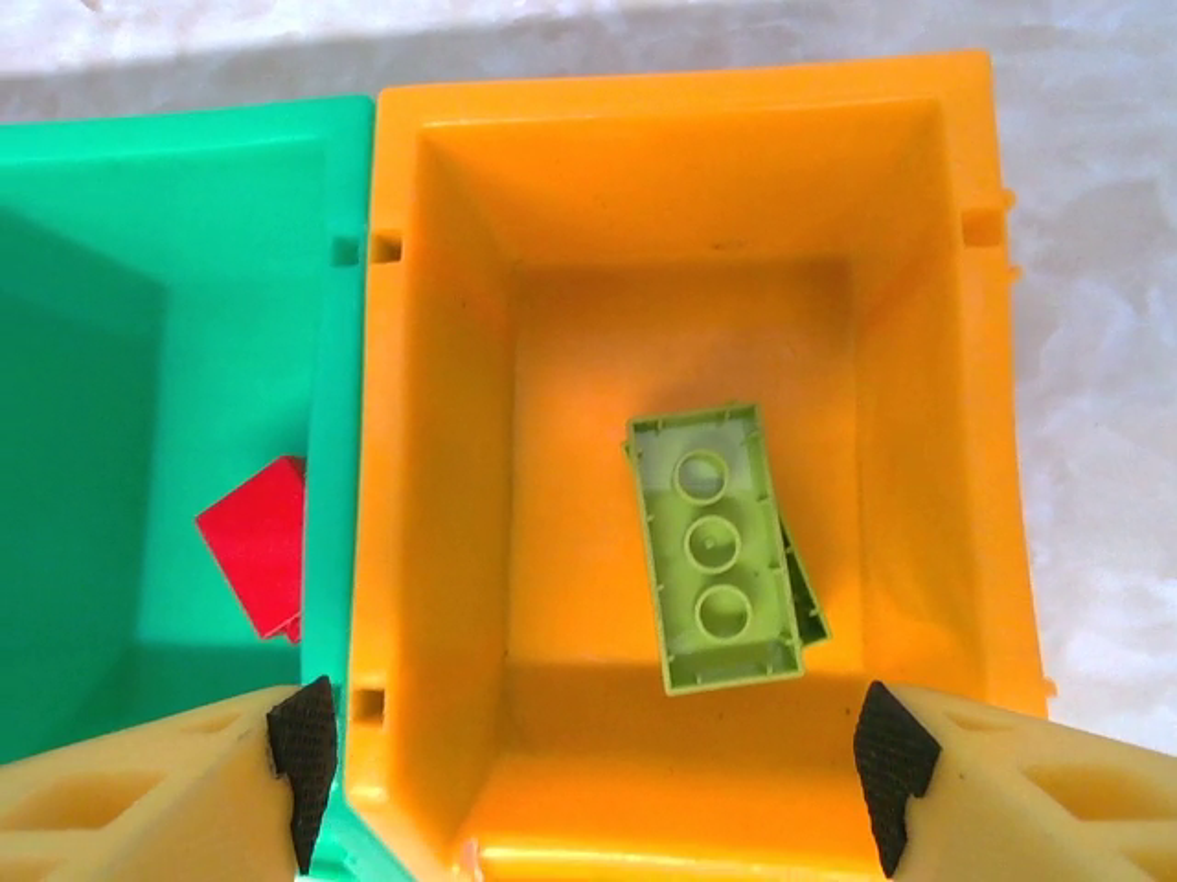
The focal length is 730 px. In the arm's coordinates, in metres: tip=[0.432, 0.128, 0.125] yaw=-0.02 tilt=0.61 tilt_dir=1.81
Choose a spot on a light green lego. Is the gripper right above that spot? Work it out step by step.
Light green lego: at (716, 554)
Where the gripper would land: (648, 647)
Gap right in the picture ≈ 0.017 m
Gap up in the picture ≈ 0.020 m
Picture right, in the arm's axes = (cos(yaw), sin(yaw)) = (cos(-0.02), sin(-0.02)) = (1.000, -0.020)
Picture up, in the arm's axes = (-sin(yaw), cos(yaw)) = (0.020, 1.000)
Move = gap right · picture right + gap up · picture up = 0.017 · (1.000, -0.020) + 0.020 · (0.020, 1.000) = (0.017, 0.020) m
Goal = tip + move = (0.432, 0.128) + (0.017, 0.020) = (0.449, 0.148) m
Distance to move = √(0.017² + 0.020²) = 0.026 m
Lined up (within 0.02 m)? 0.026 ≥ 0.02, so no
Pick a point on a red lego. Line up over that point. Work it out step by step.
Red lego: at (260, 541)
Where the gripper would land: (648, 647)
Gap right in the picture ≈ -0.101 m
Gap up in the picture ≈ 0.024 m
Picture right, in the arm's axes = (cos(yaw), sin(yaw)) = (cos(-0.02), sin(-0.02)) = (1.000, -0.020)
Picture up, in the arm's axes = (-sin(yaw), cos(yaw)) = (0.020, 1.000)
Move = gap right · picture right + gap up · picture up = -0.101 · (1.000, -0.020) + 0.024 · (0.020, 1.000) = (-0.101, 0.026) m
Goal = tip + move = (0.432, 0.128) + (-0.101, 0.026) = (0.331, 0.154) m
Distance to move = √((-0.101)² + 0.026²) = 0.104 m
Already lined up (within 0.02 m)? 0.104 ≥ 0.02, so no
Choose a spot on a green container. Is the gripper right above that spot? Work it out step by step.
Green container: at (186, 241)
Where the gripper would land: (648, 647)
Gap right in the picture ≈ -0.129 m
Gap up in the picture ≈ 0.109 m
Picture right, in the arm's axes = (cos(yaw), sin(yaw)) = (cos(-0.02), sin(-0.02)) = (1.000, -0.020)
Picture up, in the arm's axes = (-sin(yaw), cos(yaw)) = (0.020, 1.000)
Move = gap right · picture right + gap up · picture up = -0.129 · (1.000, -0.020) + 0.109 · (0.020, 1.000) = (-0.127, 0.112) m
Goal = tip + move = (0.432, 0.128) + (-0.127, 0.112) = (0.305, 0.240) m
Distance to move = √((-0.127)² + 0.112²) = 0.169 m
Lined up (within 0.02 m)? 0.169 ≥ 0.02, so no
